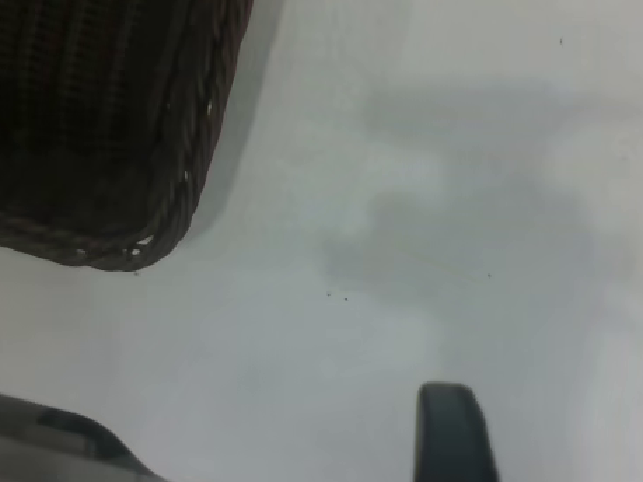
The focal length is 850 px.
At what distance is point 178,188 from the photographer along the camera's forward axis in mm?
363

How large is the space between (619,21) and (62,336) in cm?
34.6

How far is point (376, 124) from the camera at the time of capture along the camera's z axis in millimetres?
460

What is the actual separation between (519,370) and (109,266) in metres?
0.23

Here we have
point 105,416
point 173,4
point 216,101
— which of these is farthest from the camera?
point 105,416

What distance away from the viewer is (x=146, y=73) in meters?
0.44

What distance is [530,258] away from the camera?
18.40 inches

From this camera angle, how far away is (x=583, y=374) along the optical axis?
0.47 m

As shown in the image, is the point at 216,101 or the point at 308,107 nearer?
the point at 216,101

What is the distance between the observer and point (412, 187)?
46.4 centimetres

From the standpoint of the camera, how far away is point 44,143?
44.9cm

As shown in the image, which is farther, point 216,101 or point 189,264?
point 189,264

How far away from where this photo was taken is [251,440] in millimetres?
482

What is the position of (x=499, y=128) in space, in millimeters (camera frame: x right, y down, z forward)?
(95, -60, 459)

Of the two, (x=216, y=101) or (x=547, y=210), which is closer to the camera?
(x=216, y=101)

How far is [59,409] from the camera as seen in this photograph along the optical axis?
487 millimetres

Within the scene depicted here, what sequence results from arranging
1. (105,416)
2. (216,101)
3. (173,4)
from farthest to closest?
(105,416) → (173,4) → (216,101)

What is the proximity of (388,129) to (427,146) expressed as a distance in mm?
23

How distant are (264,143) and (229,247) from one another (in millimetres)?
60

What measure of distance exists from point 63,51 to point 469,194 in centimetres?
22.8

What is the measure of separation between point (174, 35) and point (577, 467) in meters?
0.32

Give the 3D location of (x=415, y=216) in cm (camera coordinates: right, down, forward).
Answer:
(5.1, -1.3, 46.5)

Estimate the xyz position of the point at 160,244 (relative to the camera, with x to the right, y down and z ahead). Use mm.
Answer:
(-70, 2, 369)
